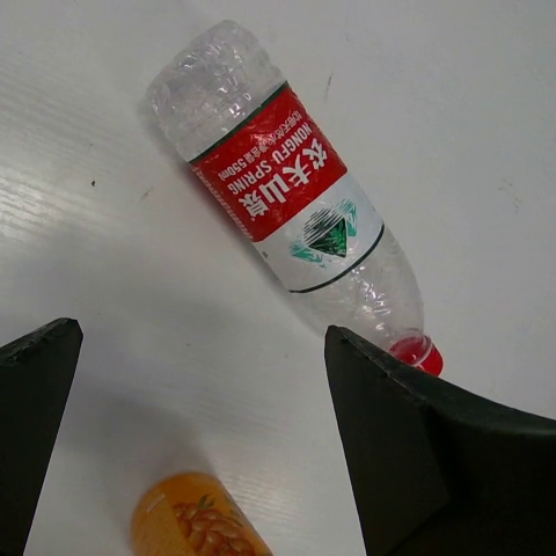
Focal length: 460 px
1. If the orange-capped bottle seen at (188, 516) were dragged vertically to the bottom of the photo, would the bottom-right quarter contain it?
no
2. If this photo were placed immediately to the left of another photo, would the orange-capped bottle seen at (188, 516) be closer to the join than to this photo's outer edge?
no
